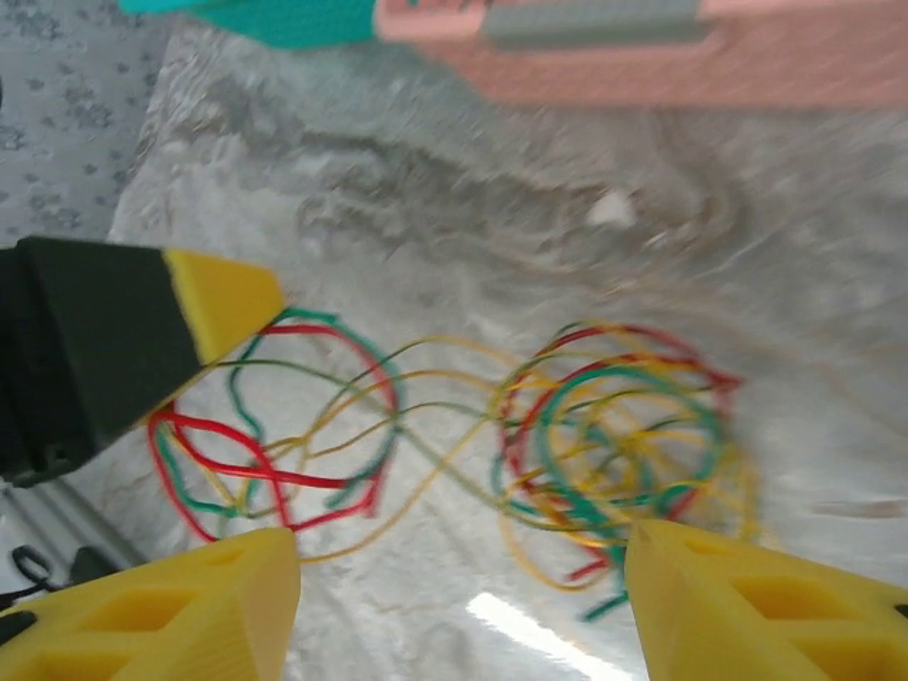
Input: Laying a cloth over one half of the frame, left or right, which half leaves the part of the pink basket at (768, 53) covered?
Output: right
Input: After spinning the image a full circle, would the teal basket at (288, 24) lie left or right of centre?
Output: left
